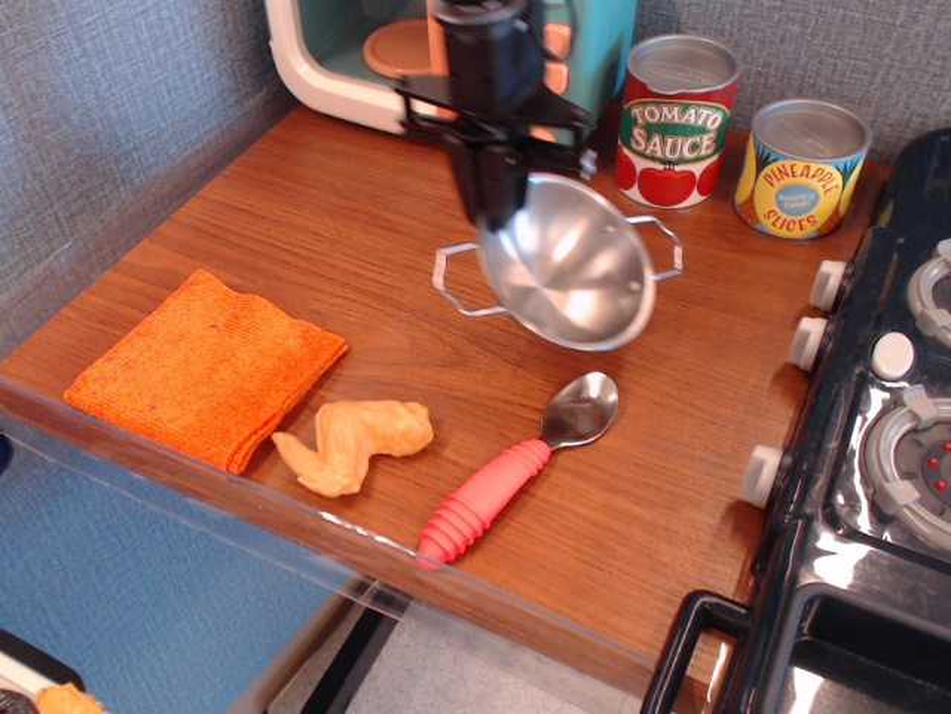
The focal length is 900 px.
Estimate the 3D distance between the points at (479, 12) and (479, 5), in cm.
0.4
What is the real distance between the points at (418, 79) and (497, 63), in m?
0.061
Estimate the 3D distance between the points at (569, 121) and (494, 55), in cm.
4.2
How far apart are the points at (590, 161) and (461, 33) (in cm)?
8.0
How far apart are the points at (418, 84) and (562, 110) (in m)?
0.077
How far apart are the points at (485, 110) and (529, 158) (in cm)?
3.0
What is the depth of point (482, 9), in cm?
37.2
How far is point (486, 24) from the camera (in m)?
0.369
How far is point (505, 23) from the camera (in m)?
0.380
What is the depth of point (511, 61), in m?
0.394
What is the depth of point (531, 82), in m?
0.414
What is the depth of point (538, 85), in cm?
41.4
